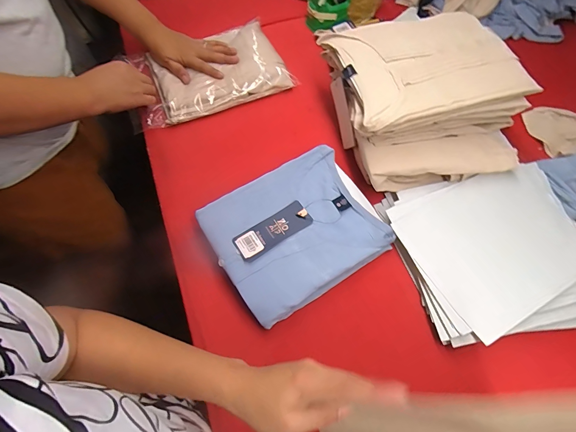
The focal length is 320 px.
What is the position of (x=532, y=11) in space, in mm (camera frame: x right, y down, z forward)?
(554, -464, 728)

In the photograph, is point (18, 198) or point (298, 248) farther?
point (18, 198)

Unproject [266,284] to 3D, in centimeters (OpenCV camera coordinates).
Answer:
(-3.1, 9.7, 45.9)

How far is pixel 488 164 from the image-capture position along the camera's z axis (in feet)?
1.74

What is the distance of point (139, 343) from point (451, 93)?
531mm

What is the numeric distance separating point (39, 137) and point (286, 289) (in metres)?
0.50

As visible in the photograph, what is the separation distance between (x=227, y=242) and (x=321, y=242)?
14.2 cm

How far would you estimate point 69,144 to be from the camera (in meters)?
0.65

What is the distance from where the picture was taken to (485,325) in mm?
436

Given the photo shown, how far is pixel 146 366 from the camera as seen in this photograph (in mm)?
320

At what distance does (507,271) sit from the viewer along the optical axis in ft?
1.54

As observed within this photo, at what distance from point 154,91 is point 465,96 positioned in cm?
55.3

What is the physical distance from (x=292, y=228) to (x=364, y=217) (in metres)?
0.12

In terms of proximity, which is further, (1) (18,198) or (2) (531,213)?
(1) (18,198)

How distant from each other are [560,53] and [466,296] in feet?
2.19

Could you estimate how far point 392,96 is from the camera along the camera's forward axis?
0.48 metres

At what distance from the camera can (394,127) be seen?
1.534ft

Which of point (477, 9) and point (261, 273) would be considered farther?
point (477, 9)

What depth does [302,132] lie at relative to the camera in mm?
635

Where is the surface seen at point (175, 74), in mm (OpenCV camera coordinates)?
(-235, -295, 669)

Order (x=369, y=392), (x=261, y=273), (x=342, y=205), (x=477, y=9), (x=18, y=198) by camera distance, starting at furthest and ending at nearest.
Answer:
1. (x=477, y=9)
2. (x=18, y=198)
3. (x=342, y=205)
4. (x=261, y=273)
5. (x=369, y=392)

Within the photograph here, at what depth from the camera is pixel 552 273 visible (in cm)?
46.8

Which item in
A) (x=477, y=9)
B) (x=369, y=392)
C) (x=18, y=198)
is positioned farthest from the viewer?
(x=477, y=9)
